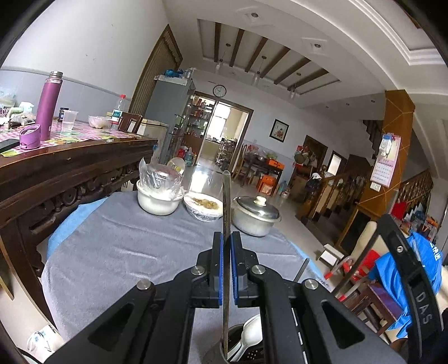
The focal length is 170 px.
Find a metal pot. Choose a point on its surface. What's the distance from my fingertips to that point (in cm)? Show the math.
Where the fingertips would meet: pixel (223, 237), depth: about 13.1 cm
Metal pot: pixel (254, 216), depth: about 63.3 cm
Forward = object depth - fingertip depth = 63.3 - 13.1 = 50.2 cm
Right of the fingertips: about 11.5 cm
Down from the fingertips: about 5.7 cm
Straight-line distance = sqrt(forward^2 + right^2 + down^2) = sqrt(50.2^2 + 11.5^2 + 5.7^2) = 51.8 cm
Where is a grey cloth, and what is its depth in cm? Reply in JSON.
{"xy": [123, 244], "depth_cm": 37.4}
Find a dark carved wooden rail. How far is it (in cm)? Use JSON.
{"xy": [77, 168], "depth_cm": 34.7}
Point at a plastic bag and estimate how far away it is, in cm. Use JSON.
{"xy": [161, 180], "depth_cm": 53.5}
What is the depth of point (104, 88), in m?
1.30
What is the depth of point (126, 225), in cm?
45.1
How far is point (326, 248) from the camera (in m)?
1.78
